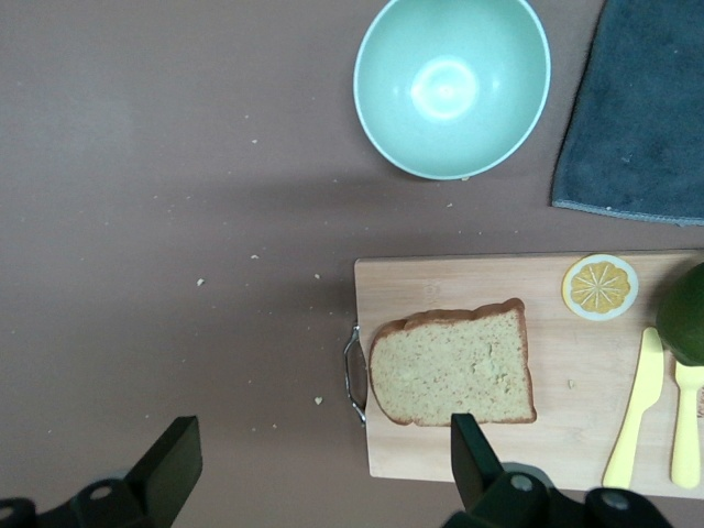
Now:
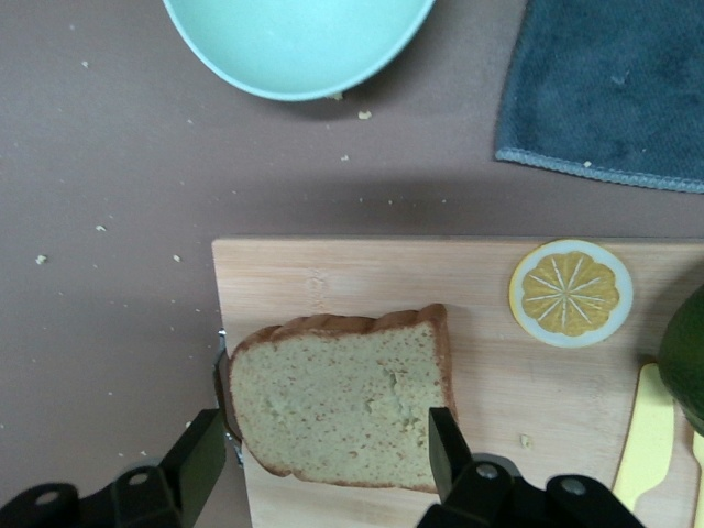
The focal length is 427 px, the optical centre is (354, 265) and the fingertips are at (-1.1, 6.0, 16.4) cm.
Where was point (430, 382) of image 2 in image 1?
[514, 348]
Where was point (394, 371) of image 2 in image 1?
[491, 343]
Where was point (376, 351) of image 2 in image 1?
[479, 331]
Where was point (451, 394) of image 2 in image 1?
[527, 355]
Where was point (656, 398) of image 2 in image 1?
[653, 348]
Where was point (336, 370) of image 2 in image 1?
[450, 345]
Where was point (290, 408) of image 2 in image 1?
[415, 375]
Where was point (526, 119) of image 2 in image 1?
[572, 182]
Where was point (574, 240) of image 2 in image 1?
[602, 254]
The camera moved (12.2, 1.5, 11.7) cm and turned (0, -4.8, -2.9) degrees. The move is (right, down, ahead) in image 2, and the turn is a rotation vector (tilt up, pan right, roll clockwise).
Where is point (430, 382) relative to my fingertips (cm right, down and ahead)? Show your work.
Match in image 1: (514, 348)
Lens distortion: small
With the camera's turn undone = (514, 348) rotated by (0, 4.8, 2.9) degrees = (552, 360)
Parallax in x = 552 − 430 = 122 px
Pixels from centre = 552 − 354 = 198 px
Depth = (focal length × move right − pixels from centre × move ahead) / parallax = (427 × 12.2 − 198 × 11.7) / 122 = (5209.4 − 2316.6) / 122 = 2892.8 / 122 = 23.7 cm
Right of the camera = (x − centre x) × depth / focal length = (430 − 354) × 23.7 / 427 = 4.2 cm
Down from the camera = (y − centre y) × depth / focal length = (382 − 265) × 23.7 / 427 = 6.5 cm
From the fingertips = (right, down, depth) − fingertips = (4.2, 6.5, 23.7) − (-1.1, 6.0, 16.4) = (5.3, 0.5, 7.3) cm
Between the fingers? no
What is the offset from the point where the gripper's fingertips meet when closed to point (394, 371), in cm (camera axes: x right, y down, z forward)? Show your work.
Match in image 1: (491, 343)
Lens distortion: small
With the camera's turn undone = (491, 343) rotated by (0, 4.8, 2.9) degrees = (527, 353)
Parallax in x = 527 − 394 = 133 px
Pixels from centre = 527 − 354 = 173 px
Depth = (focal length × move right − pixels from centre × move ahead) / parallax = (427 × 12.2 − 173 × 11.7) / 133 = (5209.4 − 2024.1) / 133 = 3185.3 / 133 = 23.9 cm
Right of the camera = (x − centre x) × depth / focal length = (394 − 354) × 23.9 / 427 = 2.2 cm
Down from the camera = (y − centre y) × depth / focal length = (371 − 265) × 23.9 / 427 = 5.9 cm
From the fingertips = (right, down, depth) − fingertips = (2.2, 5.9, 23.9) − (-1.1, 6.0, 16.4) = (3.3, -0.1, 7.5) cm
Between the fingers? no
